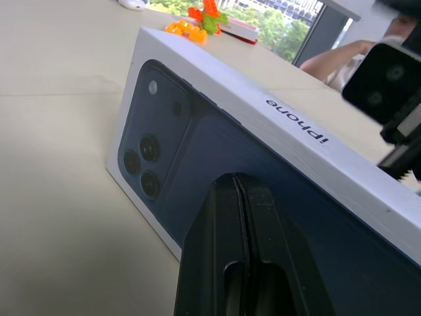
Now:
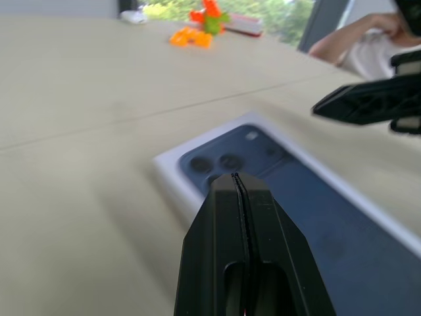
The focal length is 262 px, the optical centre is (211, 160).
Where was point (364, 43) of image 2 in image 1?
[352, 67]
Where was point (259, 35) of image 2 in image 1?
[254, 42]
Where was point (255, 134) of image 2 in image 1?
moved
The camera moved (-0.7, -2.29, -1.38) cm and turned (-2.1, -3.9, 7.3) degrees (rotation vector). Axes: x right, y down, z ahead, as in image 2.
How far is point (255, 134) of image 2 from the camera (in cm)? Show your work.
Match in image 1: it moved, so can't triangulate
Estimated depth ~ 20.6 cm
